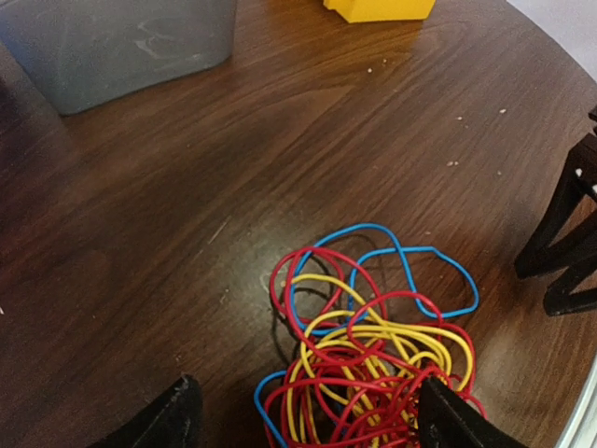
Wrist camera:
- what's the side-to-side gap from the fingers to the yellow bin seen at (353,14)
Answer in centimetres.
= right 3.6
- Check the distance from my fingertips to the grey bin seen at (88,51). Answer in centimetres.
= 19.1
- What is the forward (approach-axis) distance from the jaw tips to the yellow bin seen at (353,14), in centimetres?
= 21.2
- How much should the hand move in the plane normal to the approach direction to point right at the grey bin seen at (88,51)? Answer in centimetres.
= left 11.8 / up 12.5
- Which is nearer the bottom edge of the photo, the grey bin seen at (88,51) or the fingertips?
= the fingertips
